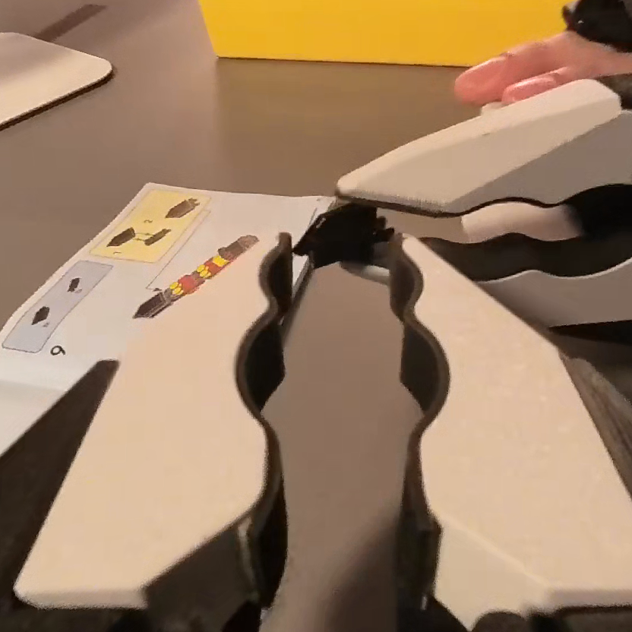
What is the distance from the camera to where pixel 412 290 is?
117mm

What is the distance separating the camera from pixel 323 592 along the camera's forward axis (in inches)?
6.68

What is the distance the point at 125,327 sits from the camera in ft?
0.79

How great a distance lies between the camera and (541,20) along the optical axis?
0.36m

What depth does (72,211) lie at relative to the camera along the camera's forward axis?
1.039ft

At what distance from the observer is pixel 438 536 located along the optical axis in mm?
70

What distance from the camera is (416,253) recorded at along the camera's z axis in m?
0.12

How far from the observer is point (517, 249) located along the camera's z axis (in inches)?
6.38

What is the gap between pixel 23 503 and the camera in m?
0.07
